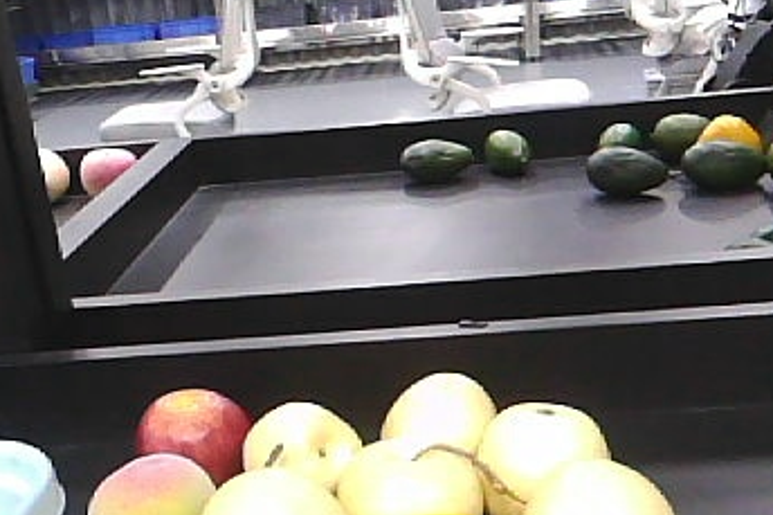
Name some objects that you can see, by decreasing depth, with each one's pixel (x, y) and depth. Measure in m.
- green avocado: [425, 160]; 1.468 m
- yellow lemon: [731, 127]; 1.357 m
- green avocado: [619, 172]; 1.319 m
- green avocado: [717, 165]; 1.307 m
- red apple: [210, 428]; 0.720 m
- pale yellow apple: [450, 408]; 0.695 m
- pale yellow apple: [306, 439]; 0.677 m

